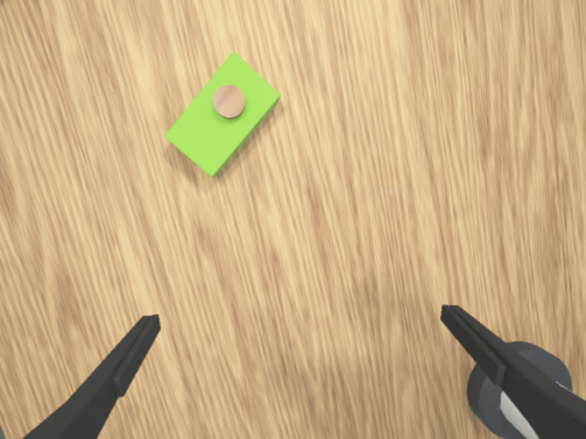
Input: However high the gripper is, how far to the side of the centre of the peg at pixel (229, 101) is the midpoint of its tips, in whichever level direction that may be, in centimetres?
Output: approximately 11.1 cm
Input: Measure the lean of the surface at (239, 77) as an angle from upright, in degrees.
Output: approximately 90°
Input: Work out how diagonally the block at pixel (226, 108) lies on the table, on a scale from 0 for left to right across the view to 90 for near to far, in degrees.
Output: approximately 49°
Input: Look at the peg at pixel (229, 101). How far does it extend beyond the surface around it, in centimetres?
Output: approximately 0.8 cm
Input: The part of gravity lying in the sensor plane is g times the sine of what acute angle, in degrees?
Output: approximately 10°
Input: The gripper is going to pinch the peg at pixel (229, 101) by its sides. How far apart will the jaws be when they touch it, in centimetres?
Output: approximately 2.2 cm
